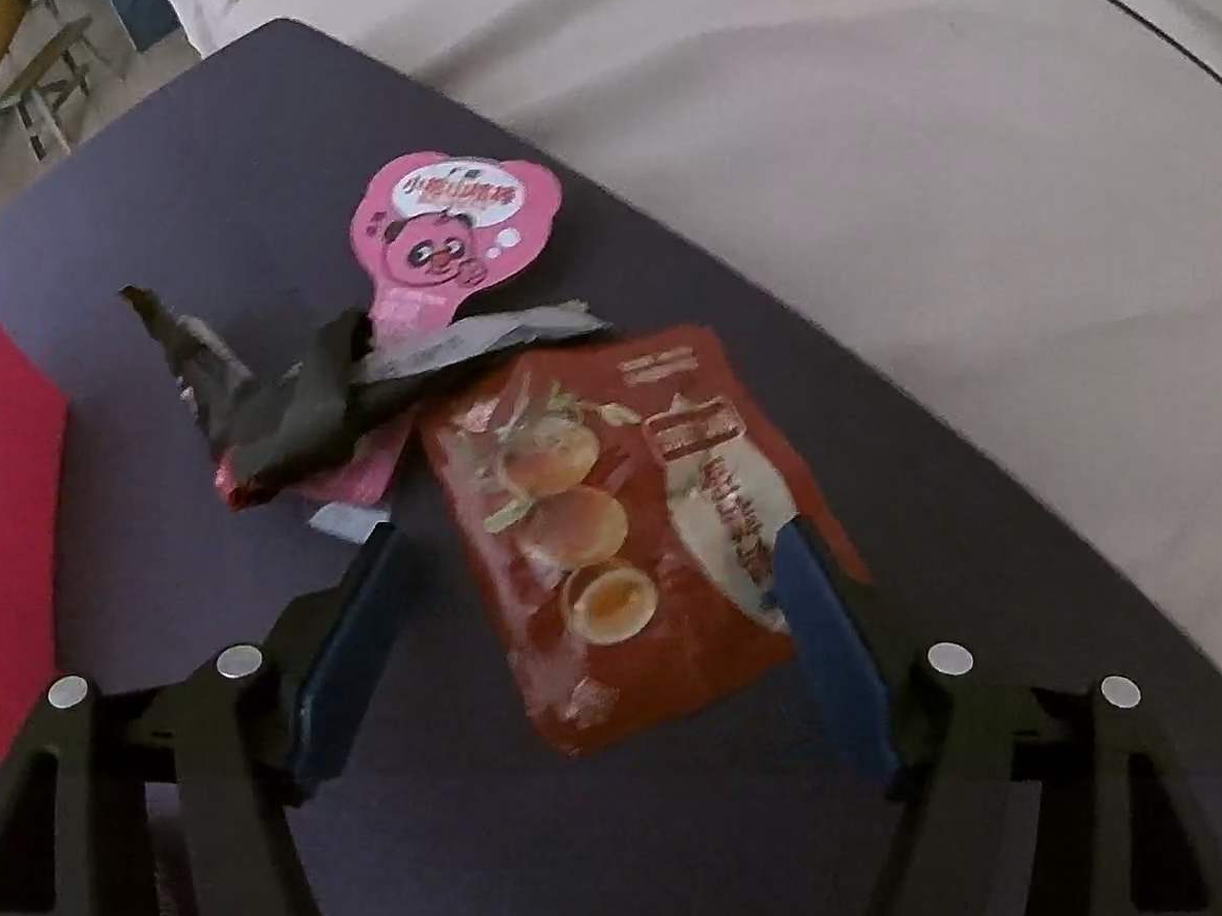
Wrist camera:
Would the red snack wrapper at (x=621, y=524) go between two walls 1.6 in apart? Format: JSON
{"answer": false}
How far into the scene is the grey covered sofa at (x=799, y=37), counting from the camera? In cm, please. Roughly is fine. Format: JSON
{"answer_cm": 26}
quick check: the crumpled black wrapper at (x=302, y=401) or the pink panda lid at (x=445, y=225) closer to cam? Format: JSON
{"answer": "crumpled black wrapper"}
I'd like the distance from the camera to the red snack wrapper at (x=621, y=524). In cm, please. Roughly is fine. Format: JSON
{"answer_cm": 11}
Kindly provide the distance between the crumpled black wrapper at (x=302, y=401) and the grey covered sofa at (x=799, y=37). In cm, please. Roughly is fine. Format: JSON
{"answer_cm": 27}
